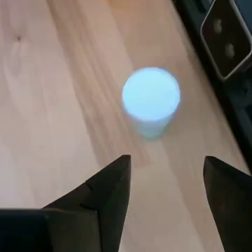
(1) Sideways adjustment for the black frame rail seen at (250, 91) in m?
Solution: right 0.061m
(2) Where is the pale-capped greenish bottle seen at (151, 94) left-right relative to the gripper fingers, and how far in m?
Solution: left 0.008m
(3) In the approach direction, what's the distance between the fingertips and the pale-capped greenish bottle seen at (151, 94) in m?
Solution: 0.005m
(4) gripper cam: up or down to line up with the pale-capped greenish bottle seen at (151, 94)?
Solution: up
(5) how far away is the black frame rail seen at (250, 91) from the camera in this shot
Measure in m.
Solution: 0.156m
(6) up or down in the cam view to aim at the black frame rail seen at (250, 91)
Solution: up
